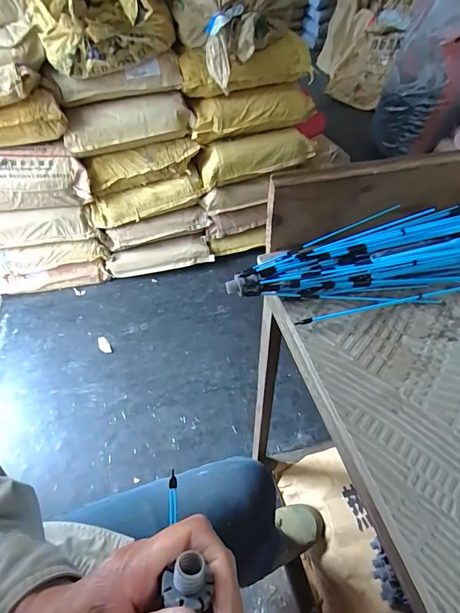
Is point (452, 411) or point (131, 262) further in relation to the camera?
point (131, 262)

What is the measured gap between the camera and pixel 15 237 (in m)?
1.27

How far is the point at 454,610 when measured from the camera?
233mm

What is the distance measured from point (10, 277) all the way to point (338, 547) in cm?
133.5

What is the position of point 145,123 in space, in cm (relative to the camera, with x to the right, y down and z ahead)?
(-26.7, -57.7, 117.9)

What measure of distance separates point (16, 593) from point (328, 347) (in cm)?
29.6

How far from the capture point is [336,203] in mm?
442

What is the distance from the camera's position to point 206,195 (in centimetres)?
136.3

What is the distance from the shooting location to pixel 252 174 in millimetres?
1363

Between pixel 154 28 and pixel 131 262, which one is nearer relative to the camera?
pixel 154 28

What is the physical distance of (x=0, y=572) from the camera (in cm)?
21.9

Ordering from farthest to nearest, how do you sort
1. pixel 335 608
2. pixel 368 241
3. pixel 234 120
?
pixel 234 120 → pixel 335 608 → pixel 368 241

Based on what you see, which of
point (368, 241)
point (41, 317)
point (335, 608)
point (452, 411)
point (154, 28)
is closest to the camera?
point (452, 411)

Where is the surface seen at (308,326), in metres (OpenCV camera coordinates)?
(0.081, 0.021, 0.386)

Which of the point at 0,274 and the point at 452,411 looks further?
the point at 0,274

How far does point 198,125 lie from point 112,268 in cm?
61.4

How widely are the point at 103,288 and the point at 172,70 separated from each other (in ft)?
2.62

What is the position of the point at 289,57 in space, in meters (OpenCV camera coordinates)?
(0.184, -0.774, 1.163)

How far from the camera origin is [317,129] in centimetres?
163.1

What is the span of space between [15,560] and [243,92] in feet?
4.30

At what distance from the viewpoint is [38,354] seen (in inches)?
49.76

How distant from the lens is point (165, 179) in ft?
4.33

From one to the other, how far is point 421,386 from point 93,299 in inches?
51.54
